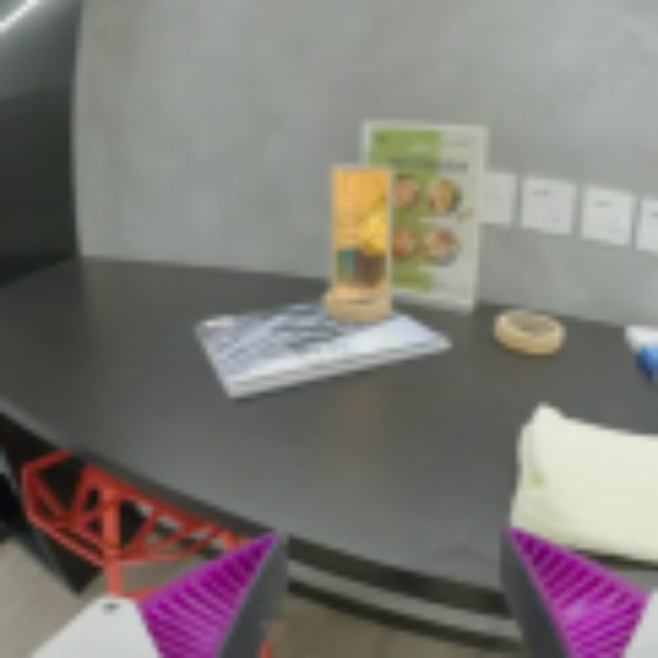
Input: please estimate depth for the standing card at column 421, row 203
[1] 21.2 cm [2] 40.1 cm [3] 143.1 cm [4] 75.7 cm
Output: 4
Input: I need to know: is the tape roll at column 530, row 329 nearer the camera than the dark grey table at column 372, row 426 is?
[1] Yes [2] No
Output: 2
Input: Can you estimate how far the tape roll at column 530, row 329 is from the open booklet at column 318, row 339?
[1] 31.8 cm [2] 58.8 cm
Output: 1
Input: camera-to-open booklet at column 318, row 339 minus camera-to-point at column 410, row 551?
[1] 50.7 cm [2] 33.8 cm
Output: 2
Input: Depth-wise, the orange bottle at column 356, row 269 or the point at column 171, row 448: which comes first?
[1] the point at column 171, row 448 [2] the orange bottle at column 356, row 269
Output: 1
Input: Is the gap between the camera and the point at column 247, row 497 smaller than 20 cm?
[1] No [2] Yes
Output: 1
